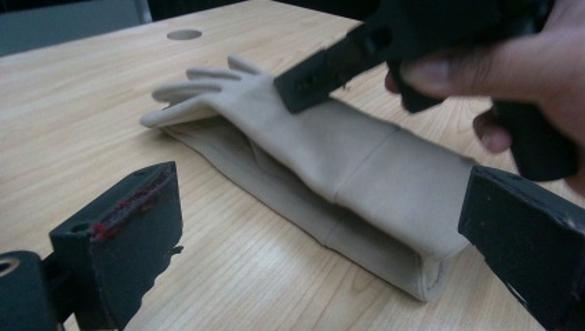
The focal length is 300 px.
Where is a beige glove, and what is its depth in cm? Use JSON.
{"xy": [378, 171], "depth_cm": 15.5}
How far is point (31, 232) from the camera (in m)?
0.172
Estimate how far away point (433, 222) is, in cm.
13.7
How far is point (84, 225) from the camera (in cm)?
6.2
